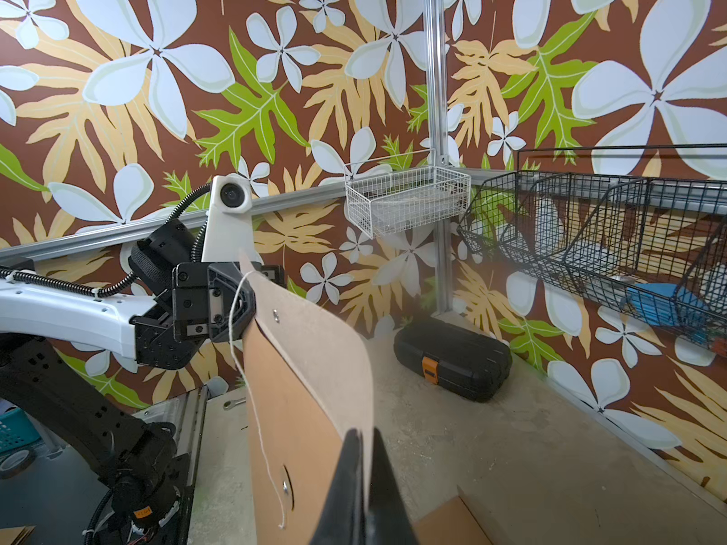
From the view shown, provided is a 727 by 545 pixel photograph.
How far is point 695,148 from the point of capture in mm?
377

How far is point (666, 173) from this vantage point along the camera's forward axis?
409 millimetres

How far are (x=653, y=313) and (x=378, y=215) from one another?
46.6 centimetres

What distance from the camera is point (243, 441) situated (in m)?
0.63

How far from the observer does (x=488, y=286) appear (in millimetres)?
810

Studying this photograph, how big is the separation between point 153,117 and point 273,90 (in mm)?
241

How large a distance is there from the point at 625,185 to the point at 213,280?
53.8 centimetres

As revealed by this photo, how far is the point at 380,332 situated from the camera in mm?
965

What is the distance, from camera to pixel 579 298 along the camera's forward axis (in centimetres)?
58.1

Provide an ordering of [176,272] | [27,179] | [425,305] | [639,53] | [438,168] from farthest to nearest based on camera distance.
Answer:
1. [425,305]
2. [438,168]
3. [27,179]
4. [639,53]
5. [176,272]

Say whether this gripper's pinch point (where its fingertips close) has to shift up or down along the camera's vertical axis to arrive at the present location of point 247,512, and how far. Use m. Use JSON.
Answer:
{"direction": "down", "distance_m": 0.319}

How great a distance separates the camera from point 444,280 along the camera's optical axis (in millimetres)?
968

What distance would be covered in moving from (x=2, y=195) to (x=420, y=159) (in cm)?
86.9

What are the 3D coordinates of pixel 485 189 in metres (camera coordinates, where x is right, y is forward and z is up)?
(0.284, 0.716, 0.181)

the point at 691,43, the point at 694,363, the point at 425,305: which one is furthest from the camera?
the point at 425,305

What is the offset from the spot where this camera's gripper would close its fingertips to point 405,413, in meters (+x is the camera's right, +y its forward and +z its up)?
(0.086, 0.539, -0.222)

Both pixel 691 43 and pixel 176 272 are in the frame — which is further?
pixel 691 43

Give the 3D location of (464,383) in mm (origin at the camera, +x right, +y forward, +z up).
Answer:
(207, 629, -212)

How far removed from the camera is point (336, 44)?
677 mm

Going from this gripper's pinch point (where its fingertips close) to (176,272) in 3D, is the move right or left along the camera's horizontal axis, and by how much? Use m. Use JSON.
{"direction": "left", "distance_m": 0.163}

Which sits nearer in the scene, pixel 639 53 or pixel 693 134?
pixel 693 134

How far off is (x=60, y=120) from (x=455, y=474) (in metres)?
0.90

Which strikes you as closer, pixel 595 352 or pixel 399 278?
pixel 595 352

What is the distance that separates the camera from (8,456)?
2.171 ft

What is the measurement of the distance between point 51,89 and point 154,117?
0.15m

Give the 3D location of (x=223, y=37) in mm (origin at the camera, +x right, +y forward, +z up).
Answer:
(-274, 596, 430)

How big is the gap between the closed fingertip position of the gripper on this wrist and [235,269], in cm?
21.5
